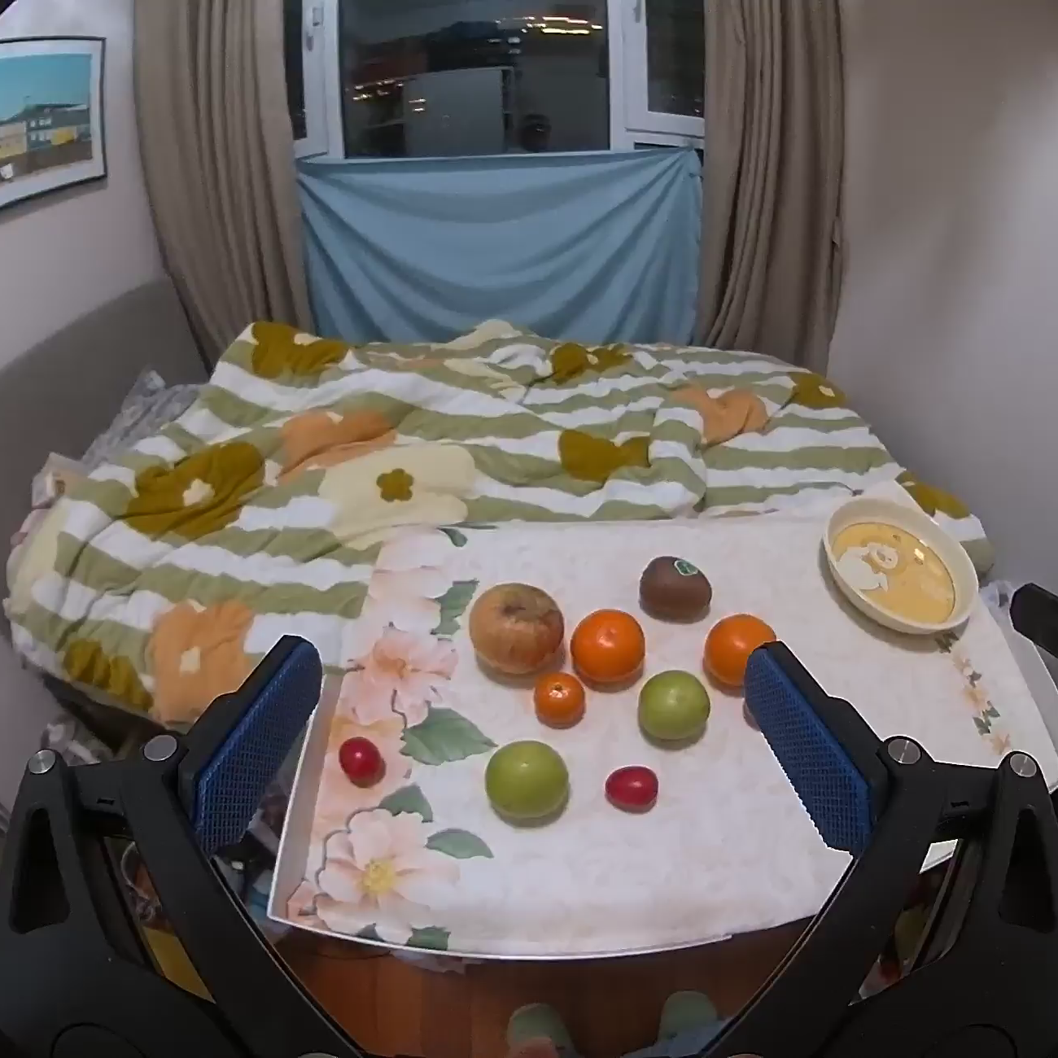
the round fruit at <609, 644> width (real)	0.06 m
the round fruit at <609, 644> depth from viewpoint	0.35 m
